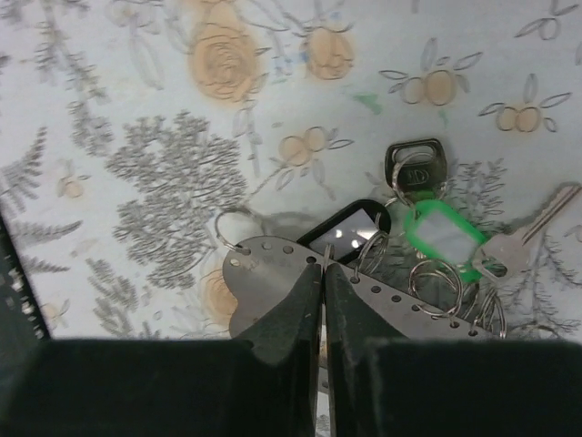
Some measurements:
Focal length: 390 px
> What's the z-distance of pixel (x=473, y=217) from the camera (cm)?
16 centimeters.
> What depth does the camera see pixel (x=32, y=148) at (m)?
0.18 meters.
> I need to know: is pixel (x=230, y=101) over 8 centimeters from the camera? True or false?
True.
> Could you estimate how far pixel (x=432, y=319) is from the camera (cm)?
17 centimeters.
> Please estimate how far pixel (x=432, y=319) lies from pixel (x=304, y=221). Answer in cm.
7 centimeters.
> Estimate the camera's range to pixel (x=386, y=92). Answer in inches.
6 inches.
